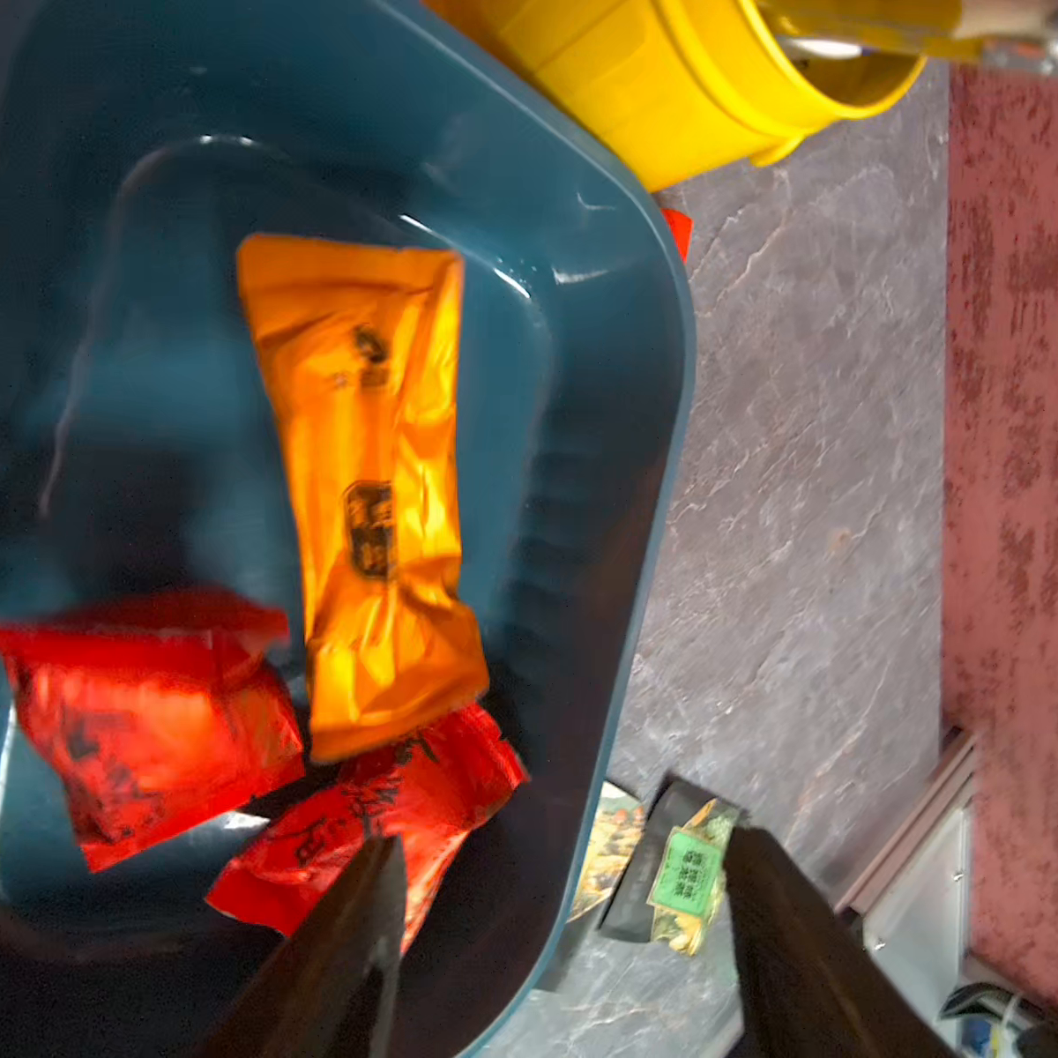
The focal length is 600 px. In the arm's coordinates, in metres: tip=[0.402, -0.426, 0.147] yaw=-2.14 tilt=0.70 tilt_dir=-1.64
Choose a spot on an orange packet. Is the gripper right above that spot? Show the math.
Orange packet: at (353, 314)
Spot straight below the gripper: (373, 669)
Offset right in the image ≈ -0.001 m
Offset up in the image ≈ 0.091 m
Image right, in the arm's axes = (cos(yaw), sin(yaw)) = (cos(-2.14), sin(-2.14)) = (-0.539, -0.842)
Image up, in the arm's axes = (-sin(yaw), cos(yaw)) = (0.842, -0.539)
Move = offset right × image right + offset up × image up = -0.001 × (-0.539, -0.842) + 0.091 × (0.842, -0.539) = (0.077, -0.048) m
Target = tip + move = (0.402, -0.426) + (0.077, -0.048) = (0.479, -0.474) m
Distance to move = √(0.077² + (-0.048)²) = 0.091 m
Lined up (within 0.02 m)? 0.091 ≥ 0.02, so no
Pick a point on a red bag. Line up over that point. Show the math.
Red bag: at (153, 707)
Spot straight below the gripper: (373, 669)
Offset right in the image ≈ -0.052 m
Offset up in the image ≈ 0.007 m, ignoring height (the point only appears below the landing spot because of the viewpoint)
Image right, in the arm's axes = (cos(yaw), sin(yaw)) = (cos(-2.14), sin(-2.14)) = (-0.539, -0.842)
Image up, in the arm's axes = (-sin(yaw), cos(yaw)) = (0.842, -0.539)
Move = offset right × image right + offset up × image up = -0.052 × (-0.539, -0.842) + 0.007 × (0.842, -0.539) = (0.034, 0.040) m
Target = tip + move = (0.402, -0.426) + (0.034, 0.040) = (0.436, -0.386) m
Distance to move = √(0.034² + 0.040²) = 0.052 m
Lined up to begin with (within 0.02 m)? 0.052 ≥ 0.02, so no
